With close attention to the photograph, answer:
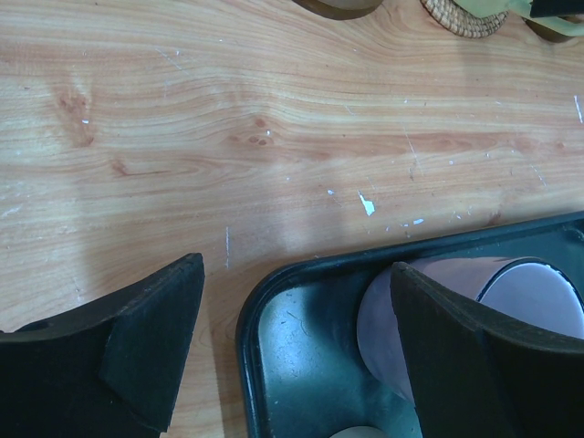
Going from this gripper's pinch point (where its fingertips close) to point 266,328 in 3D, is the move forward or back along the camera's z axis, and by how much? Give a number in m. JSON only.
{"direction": "forward", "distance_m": 0.047}

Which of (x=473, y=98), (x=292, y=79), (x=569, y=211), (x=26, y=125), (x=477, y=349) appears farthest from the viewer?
(x=569, y=211)

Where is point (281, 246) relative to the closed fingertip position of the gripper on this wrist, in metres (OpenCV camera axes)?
(-0.008, -0.004, 0.055)

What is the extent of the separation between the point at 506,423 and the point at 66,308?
0.571 feet

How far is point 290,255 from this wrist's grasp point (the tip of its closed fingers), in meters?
0.057

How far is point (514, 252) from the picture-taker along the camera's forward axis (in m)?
0.278

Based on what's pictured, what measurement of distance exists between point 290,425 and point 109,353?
0.154 meters

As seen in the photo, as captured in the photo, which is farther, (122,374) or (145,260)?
(145,260)

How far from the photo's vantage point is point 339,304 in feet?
0.704

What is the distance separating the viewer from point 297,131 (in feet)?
0.695

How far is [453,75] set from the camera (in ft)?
0.867

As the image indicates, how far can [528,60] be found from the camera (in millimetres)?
300

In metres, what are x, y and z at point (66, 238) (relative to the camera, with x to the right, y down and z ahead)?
(-0.107, 0.008, 0.163)

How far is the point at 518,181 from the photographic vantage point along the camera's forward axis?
287 millimetres

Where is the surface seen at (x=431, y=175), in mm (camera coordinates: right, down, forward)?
(94, -33, 251)

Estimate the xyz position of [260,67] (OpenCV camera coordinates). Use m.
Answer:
(-0.021, -0.089, 0.205)

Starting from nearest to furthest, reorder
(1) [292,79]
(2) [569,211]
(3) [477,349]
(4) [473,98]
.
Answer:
(3) [477,349]
(1) [292,79]
(4) [473,98]
(2) [569,211]

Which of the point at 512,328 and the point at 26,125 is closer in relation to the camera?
the point at 512,328

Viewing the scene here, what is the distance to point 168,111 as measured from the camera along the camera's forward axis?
0.184 metres

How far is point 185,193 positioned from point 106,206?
0.124 ft

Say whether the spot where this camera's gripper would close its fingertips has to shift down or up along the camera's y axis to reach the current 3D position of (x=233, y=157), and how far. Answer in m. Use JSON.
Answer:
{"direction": "up", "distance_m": 0.054}

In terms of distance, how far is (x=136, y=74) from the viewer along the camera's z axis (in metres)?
0.179

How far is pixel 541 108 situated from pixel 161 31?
0.306m

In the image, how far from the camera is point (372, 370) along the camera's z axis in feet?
0.677

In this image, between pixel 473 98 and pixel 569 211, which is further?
pixel 569 211

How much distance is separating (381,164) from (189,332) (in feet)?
0.528

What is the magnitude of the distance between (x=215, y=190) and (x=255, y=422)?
4.63 inches
